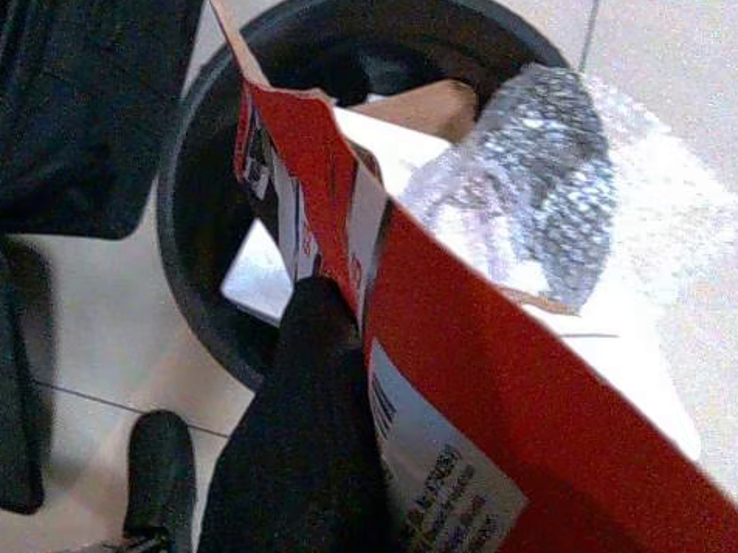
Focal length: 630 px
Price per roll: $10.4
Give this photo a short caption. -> A red cardboard package is held over a round black bin of packaging waste.
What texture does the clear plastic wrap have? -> It has a bumpy, bubbled texture that catches the light.
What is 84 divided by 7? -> 12
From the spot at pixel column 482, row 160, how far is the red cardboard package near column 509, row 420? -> Going straight from the spot at pixel column 482, row 160 to the red cardboard package near column 509, row 420 covers 10.5 inches.
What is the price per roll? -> $10.4
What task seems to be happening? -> A piece of red packaging seems to be being put into or taken out of a bin.
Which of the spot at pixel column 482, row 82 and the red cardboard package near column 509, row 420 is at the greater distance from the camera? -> Comparing how far the spot at pixel column 482, row 82 and the red cardboard package near column 509, row 420 are from the camera, the farther is the spot at pixel column 482, row 82.
